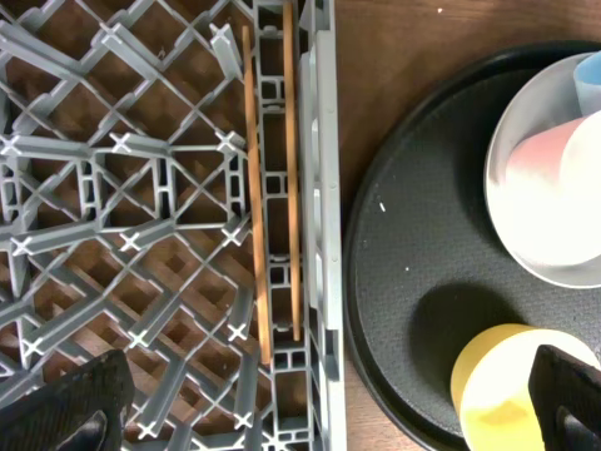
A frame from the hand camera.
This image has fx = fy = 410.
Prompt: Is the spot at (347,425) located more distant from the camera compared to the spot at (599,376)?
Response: Yes

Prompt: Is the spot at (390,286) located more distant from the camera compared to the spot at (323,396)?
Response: Yes

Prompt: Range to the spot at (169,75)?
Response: 30.0 centimetres

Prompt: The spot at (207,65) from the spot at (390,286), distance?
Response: 21.8 centimetres

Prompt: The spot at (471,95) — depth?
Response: 31.2 centimetres

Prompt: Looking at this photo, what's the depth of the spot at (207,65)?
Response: 30.0 centimetres

